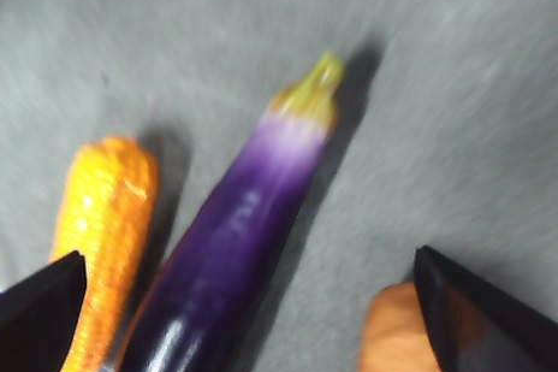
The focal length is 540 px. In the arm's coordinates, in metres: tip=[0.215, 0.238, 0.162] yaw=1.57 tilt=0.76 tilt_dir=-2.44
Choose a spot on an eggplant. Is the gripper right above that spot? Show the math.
Eggplant: pixel (196, 311)
Spot straight below the gripper: (412, 254)
Offset right in the picture ≈ -0.072 m
Offset up in the picture ≈ -0.023 m
Picture right, in the arm's axes = (cos(yaw), sin(yaw)) = (cos(1.57), sin(1.57)) = (0.001, 1.000)
Picture up, in the arm's axes = (-sin(yaw), cos(yaw)) = (-1.000, 0.001)
Move = offset right × picture right + offset up × picture up = -0.072 × (0.001, 1.000) + (-0.023) × (-1.000, 0.001) = (0.023, -0.072) m
New position = tip + move = (0.215, 0.238) + (0.023, -0.072) = (0.238, 0.166) m
Distance to move = √(0.023² + (-0.072)²) = 0.076 m
Lined up (within 0.02 m)? 0.076 ≥ 0.02, so no
